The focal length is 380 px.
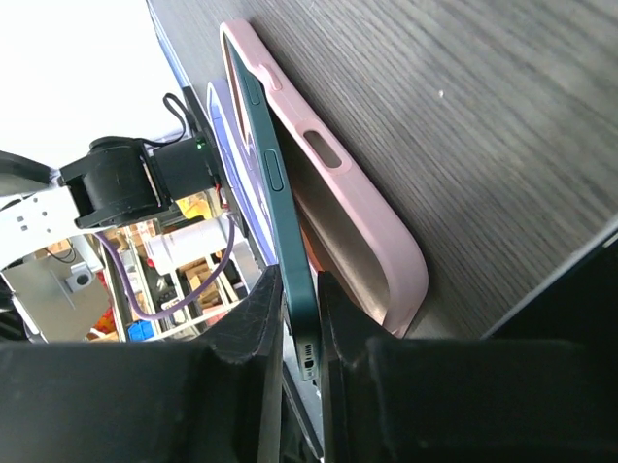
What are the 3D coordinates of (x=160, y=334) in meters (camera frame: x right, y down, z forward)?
(-1.343, 0.934, 3.441)

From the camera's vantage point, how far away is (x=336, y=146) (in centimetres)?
11.8

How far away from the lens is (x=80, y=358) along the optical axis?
0.033 m

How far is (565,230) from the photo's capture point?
61 millimetres

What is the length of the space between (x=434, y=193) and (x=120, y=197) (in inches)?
14.12

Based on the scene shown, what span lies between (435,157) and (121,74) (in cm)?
69.8

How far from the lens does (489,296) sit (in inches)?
3.37

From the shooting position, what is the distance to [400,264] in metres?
0.098

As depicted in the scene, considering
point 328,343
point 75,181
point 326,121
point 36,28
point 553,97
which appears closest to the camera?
point 553,97

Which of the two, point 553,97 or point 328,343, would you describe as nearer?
point 553,97

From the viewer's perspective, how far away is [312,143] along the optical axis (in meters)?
0.125

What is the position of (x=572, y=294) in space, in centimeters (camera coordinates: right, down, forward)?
(4.4, 1.1, 6.3)

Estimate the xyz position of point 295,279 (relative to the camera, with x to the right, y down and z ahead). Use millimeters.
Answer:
(-3, 12, 100)

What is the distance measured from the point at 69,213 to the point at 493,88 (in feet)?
1.373

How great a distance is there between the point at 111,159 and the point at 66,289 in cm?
58.4

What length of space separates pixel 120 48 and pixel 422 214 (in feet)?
2.198

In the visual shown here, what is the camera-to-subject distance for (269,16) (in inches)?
5.68

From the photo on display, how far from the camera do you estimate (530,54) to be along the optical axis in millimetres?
56

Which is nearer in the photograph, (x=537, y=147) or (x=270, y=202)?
(x=537, y=147)

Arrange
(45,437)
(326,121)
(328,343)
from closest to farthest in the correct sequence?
1. (45,437)
2. (328,343)
3. (326,121)

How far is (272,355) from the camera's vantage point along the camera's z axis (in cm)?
8.0

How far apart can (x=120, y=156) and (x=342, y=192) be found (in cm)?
34.1

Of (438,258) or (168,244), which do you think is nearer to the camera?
(438,258)
